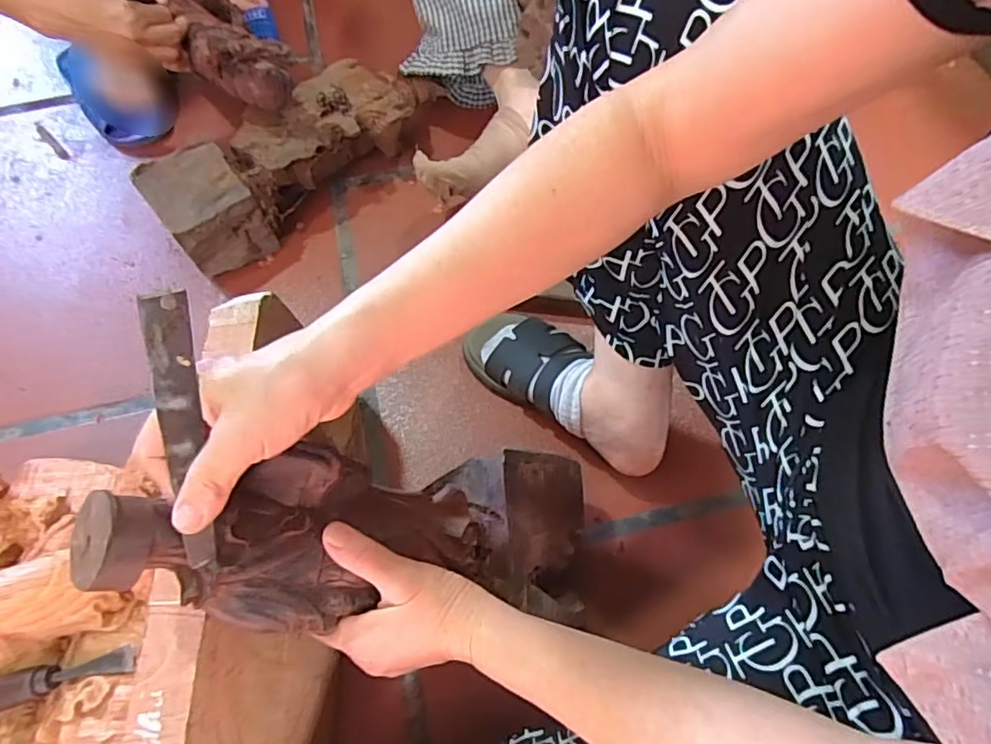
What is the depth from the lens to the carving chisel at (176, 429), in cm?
28.3
